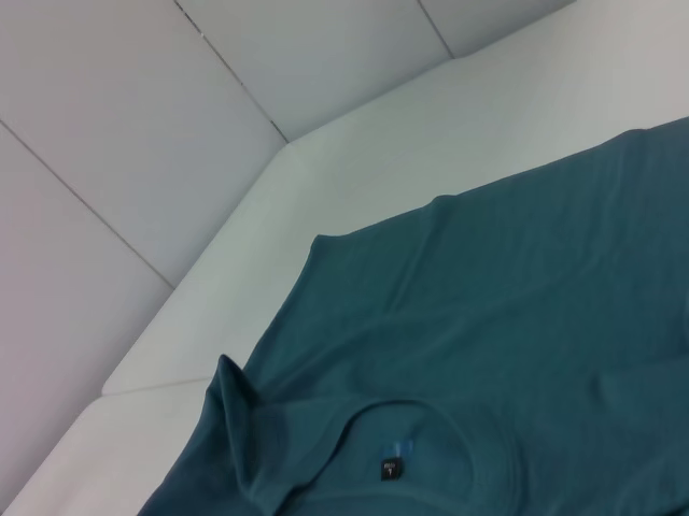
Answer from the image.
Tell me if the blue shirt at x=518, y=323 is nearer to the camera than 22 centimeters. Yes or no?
no
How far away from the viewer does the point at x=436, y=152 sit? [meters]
0.761 meters
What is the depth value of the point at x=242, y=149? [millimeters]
1154 millimeters
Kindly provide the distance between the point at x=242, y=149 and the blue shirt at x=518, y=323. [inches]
31.6 inches
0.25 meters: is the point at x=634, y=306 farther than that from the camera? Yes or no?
yes
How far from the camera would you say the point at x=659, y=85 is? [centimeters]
56.5 centimeters
